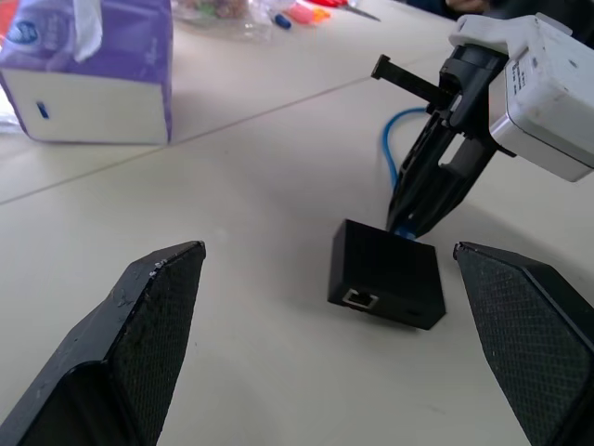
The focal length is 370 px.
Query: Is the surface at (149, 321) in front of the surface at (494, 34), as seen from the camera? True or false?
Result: True.
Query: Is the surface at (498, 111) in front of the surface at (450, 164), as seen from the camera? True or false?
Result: True.
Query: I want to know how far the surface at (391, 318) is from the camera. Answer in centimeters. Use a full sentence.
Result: The distance between the camera and the surface at (391, 318) comes out to 18.8 cm.
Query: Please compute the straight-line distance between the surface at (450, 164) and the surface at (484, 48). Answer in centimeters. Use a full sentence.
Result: The distance separating the surface at (450, 164) and the surface at (484, 48) is roughly 6.0 cm.
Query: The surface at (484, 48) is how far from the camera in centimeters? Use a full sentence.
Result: The surface at (484, 48) lies at roughly 16.6 cm from the camera.
